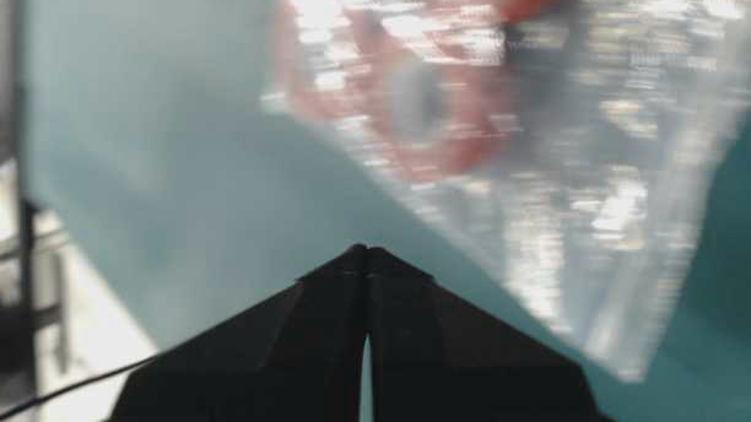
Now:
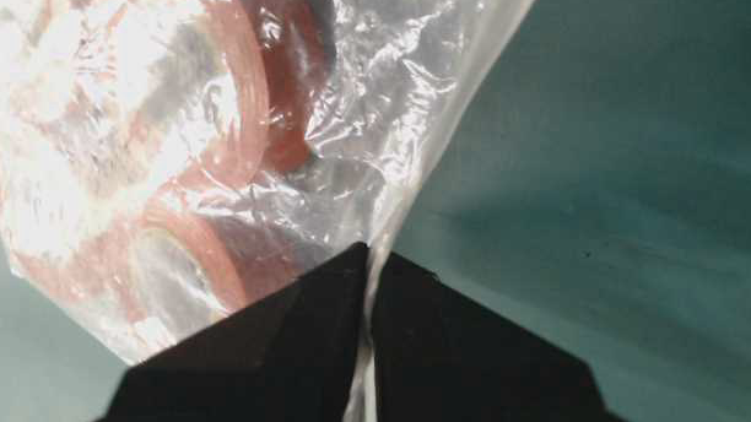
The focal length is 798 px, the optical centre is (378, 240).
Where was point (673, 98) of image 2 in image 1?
out of view
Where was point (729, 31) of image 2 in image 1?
out of view
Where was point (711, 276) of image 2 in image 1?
out of view
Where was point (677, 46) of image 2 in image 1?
out of view
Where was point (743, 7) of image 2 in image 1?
out of view
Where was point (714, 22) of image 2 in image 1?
out of view
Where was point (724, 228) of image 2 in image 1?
out of view
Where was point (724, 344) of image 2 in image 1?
out of view
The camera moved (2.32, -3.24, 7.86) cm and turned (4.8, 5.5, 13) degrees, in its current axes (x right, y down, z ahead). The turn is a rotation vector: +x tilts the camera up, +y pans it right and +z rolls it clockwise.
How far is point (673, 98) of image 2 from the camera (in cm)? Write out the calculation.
In image 1: out of view, so can't triangulate
Depth ≈ 12.5 cm
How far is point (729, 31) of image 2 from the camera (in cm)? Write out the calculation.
In image 1: out of view, so can't triangulate
Depth ≈ 11.6 cm
